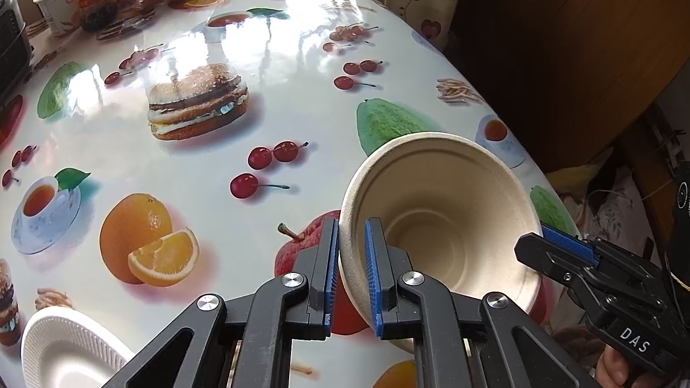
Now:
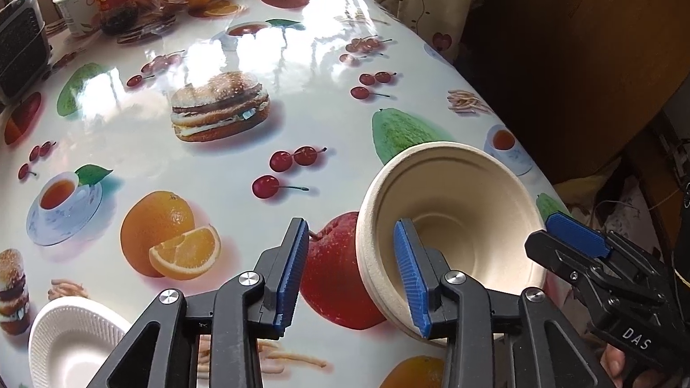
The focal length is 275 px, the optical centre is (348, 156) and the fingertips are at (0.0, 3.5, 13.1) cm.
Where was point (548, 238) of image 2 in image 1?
[539, 241]
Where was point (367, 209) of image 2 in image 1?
[346, 207]
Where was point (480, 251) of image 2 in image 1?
[471, 250]
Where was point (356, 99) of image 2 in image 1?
[340, 89]
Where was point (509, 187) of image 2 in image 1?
[502, 181]
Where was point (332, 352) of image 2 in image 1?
[318, 357]
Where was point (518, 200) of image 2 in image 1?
[512, 194]
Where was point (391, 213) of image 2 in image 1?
[373, 211]
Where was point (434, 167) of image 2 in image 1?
[420, 160]
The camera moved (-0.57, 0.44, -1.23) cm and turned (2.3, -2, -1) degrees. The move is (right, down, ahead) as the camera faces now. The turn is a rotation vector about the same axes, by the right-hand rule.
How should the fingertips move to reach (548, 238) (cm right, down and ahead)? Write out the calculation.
In image 1: (539, 241)
Lens distortion: significant, but it mostly cancels in the depth
Without the rotation = (539, 241) rotated by (-2.3, 2, 1) degrees = (555, 259)
Disparity in y = 259 - 238 = 21 px
Pixels from centre = 259 - 156 = 103 px
Depth = (focal length * move down - pixels from centre * move ahead) / disparity = (275 * 0.44 - 103 * (-1.23)) / 21 = (121 - (-126.69)) / 21 = 247.69 / 21 = 11.8 cm
Right of the camera: about 11.1 cm
Down from the camera: about 4.6 cm
Offset = (right, down, depth) - fingertips = (11.1, 4.6, 11.8) - (0.0, 3.5, 13.1) = (11.1, 1.1, -1.3) cm
Is that point where the fingertips would close? no
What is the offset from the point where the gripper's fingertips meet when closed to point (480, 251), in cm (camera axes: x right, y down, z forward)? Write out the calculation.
In image 1: (471, 250)
Lens distortion: too large to triangulate
Depth by eye: about 17.9 cm
Right of the camera: about 9.8 cm
Down from the camera: about 7.1 cm
Offset = (right, down, depth) - fingertips = (9.8, 7.1, 17.9) - (0.0, 3.5, 13.1) = (9.8, 3.6, 4.8) cm
Is that point where the fingertips would close? no
